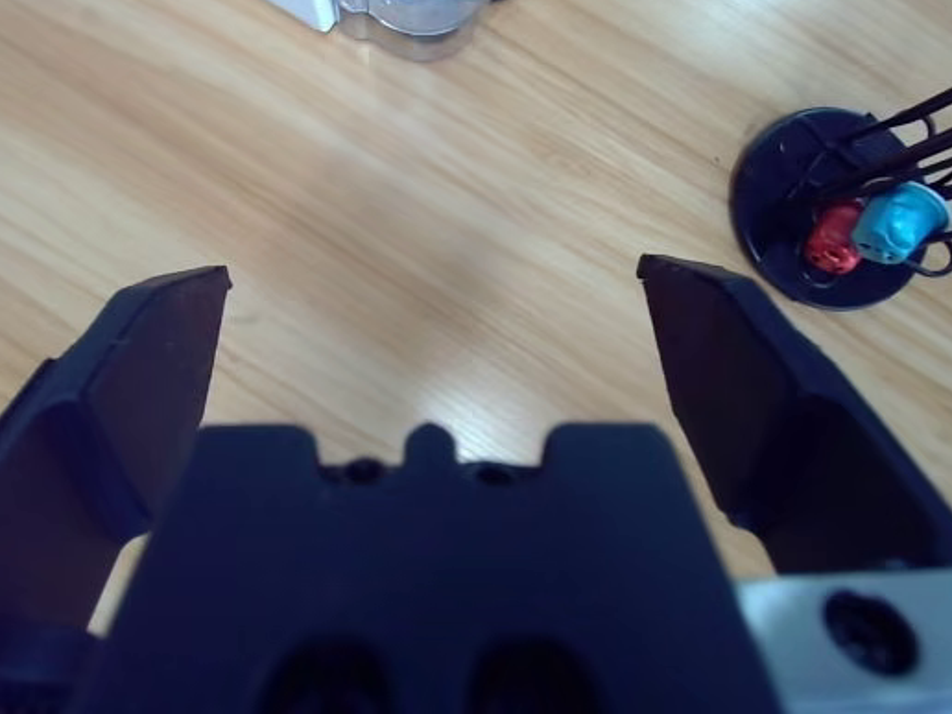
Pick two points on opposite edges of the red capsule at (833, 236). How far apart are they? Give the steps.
Real span ≈ 3.4 cm
Endpoints: (832, 274), (834, 203)
Span in pixels = √((834 − 832)² + (274 − 203)²) = 71 px
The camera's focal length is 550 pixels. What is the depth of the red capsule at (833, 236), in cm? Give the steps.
Depth = focal length × real span ÷ span in pixels = 550 × 3.4 ÷ 71 = 26.3 cm
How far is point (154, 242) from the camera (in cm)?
28.3
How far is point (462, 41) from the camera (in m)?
0.292
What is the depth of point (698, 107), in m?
0.302
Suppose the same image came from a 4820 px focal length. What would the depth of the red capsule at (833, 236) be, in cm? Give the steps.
Depth = focal length × real span ÷ span in pixels = 4820 × 3.4 ÷ 71 = 230.8 cm
